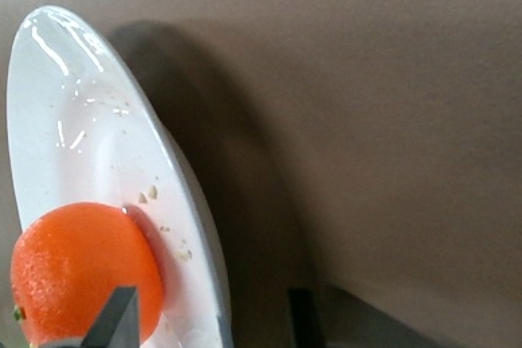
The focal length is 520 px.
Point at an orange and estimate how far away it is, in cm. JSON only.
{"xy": [85, 250], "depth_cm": 21.1}
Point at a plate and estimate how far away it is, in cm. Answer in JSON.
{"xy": [87, 139], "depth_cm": 26.7}
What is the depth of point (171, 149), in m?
0.147
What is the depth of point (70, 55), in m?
0.230
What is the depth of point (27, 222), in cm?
31.3
